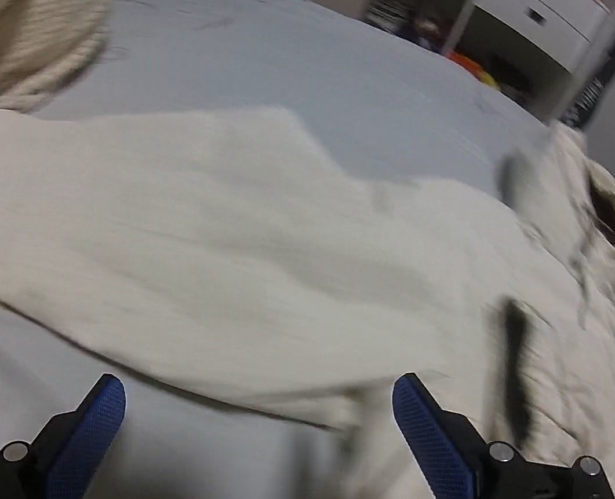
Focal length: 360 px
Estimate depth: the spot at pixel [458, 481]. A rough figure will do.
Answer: 7 cm
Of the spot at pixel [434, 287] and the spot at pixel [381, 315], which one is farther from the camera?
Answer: The spot at pixel [434, 287]
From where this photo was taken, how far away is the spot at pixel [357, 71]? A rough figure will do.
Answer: 55 cm
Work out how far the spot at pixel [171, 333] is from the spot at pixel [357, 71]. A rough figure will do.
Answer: 53 cm
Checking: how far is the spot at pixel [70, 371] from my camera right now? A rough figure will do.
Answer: 15 cm
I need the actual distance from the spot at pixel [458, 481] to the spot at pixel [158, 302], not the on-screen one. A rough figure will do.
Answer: 16 cm
